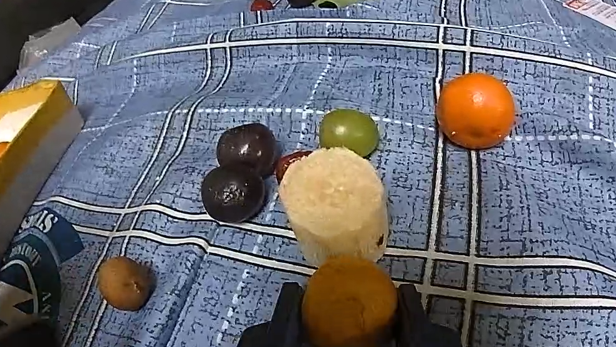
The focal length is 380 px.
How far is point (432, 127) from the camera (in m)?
0.184
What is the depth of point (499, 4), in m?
0.262
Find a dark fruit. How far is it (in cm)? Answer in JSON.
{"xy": [234, 190], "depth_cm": 15.3}
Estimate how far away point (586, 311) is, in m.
0.110
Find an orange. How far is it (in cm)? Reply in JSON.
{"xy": [476, 111], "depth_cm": 15.0}
